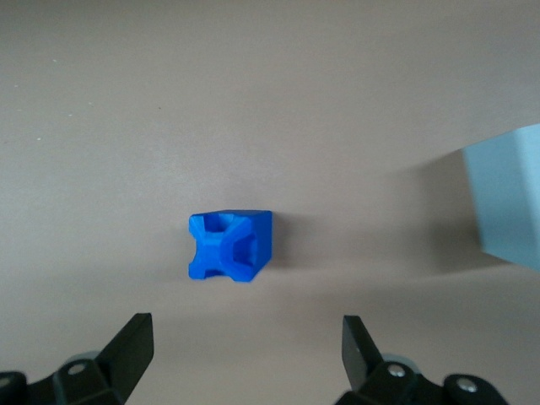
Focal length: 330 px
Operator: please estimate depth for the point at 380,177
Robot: About 27.9 cm
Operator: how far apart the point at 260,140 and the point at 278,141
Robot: About 1.6 cm
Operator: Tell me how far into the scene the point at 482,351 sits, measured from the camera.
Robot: About 26.9 cm
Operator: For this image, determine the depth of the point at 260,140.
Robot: About 29.3 cm
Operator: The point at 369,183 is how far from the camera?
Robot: About 28.0 cm
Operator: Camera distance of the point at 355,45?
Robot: About 28.0 cm
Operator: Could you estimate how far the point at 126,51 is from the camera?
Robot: About 30.9 cm
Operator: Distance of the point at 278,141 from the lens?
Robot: About 29.0 cm
